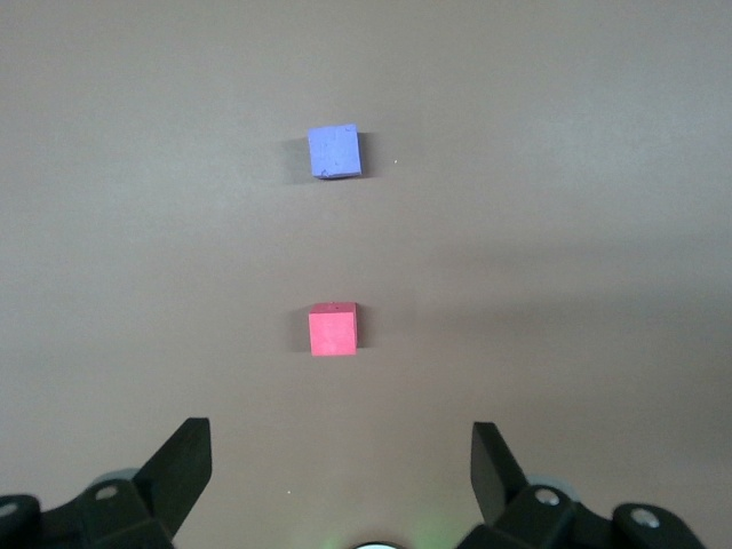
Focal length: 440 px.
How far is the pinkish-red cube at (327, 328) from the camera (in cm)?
58.3
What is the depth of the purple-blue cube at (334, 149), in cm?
53.1
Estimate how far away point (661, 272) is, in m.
0.64
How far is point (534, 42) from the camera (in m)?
0.58
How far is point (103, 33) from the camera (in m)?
0.58
